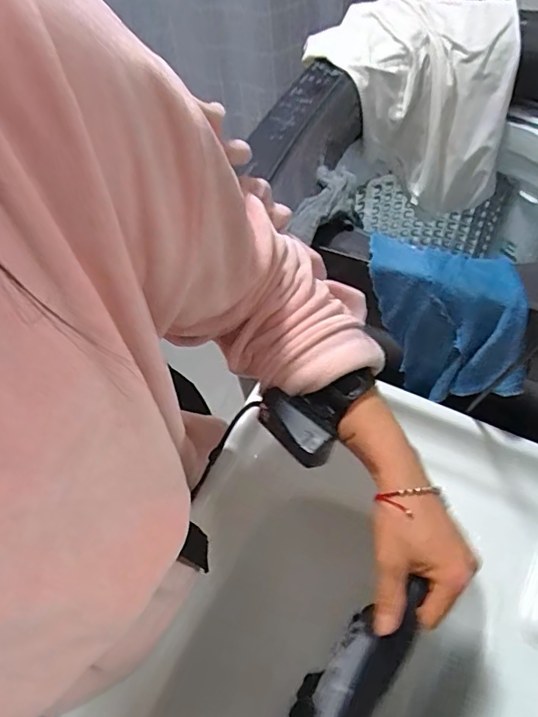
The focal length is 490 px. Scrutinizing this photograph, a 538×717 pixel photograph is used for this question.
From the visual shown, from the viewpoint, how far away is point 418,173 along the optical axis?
851mm

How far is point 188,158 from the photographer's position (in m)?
0.27

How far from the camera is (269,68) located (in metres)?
1.33

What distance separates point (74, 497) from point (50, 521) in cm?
1.8

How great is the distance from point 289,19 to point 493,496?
1.20m

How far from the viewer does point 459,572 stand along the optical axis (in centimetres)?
32.9

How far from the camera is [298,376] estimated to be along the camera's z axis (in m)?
0.39

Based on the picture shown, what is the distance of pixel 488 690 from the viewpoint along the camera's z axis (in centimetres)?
41.6

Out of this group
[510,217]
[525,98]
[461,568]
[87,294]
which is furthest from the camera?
[510,217]

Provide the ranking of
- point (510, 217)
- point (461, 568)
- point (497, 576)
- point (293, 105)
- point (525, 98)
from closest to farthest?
point (461, 568) < point (497, 576) < point (293, 105) < point (525, 98) < point (510, 217)

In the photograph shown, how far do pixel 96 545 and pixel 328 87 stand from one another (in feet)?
2.40

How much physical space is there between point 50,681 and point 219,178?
332 millimetres

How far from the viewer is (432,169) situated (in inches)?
34.68

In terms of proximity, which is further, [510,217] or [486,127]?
[510,217]

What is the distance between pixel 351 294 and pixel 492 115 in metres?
0.51

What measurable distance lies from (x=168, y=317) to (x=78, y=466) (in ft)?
0.34

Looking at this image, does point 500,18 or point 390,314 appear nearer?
point 390,314

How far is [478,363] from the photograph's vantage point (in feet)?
1.65

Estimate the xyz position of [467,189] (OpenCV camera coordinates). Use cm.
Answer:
(34.0, -28.1, 86.9)

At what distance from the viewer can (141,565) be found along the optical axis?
346 mm

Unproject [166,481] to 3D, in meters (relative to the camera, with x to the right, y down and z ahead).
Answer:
(-0.076, 0.093, 0.356)

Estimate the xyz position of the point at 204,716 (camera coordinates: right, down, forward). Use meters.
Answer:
(-0.075, 0.418, 0.518)

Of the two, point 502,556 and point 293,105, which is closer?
point 502,556
